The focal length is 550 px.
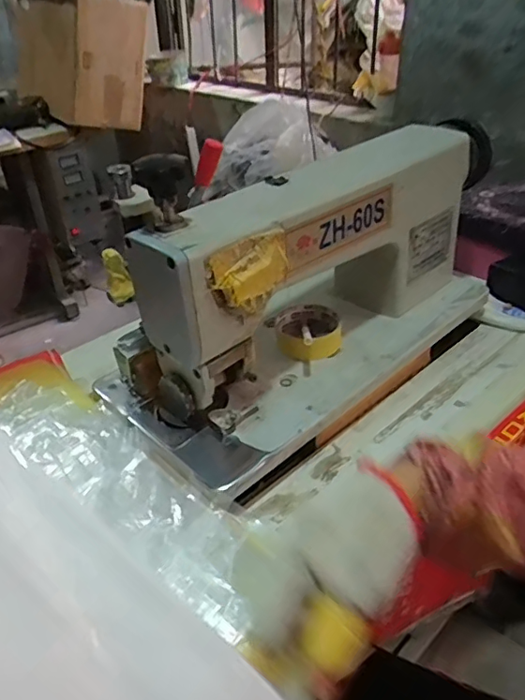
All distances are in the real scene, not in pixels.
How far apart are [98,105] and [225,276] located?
178.4cm

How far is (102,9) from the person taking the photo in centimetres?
173.5

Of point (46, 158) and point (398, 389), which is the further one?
point (46, 158)

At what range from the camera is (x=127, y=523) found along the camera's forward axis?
1.521 ft

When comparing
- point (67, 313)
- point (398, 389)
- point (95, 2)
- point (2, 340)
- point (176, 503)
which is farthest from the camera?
point (67, 313)

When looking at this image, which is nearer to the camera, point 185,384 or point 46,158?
point 185,384

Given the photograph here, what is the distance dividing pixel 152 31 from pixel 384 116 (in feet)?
3.957

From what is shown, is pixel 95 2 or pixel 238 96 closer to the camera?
pixel 95 2

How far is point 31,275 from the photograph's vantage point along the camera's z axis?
2360 mm

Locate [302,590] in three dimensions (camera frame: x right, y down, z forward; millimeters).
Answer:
(21, 129, 294)

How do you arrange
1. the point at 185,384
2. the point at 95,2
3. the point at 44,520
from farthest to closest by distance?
the point at 95,2 > the point at 185,384 > the point at 44,520

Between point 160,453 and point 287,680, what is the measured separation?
29.5cm

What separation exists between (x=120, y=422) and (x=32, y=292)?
6.682ft

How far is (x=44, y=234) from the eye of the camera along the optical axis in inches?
88.90

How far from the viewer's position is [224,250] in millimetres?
473

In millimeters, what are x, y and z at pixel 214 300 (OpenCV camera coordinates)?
(-43, -44, 490)

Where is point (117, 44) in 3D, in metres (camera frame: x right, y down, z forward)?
(-0.482, -1.018, 1.832)

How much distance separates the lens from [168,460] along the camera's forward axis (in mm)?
541

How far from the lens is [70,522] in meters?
0.165

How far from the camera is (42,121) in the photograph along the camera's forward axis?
1.978 metres

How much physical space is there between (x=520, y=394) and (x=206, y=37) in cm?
207.9

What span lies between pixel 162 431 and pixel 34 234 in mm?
1943

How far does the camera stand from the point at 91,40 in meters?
1.816
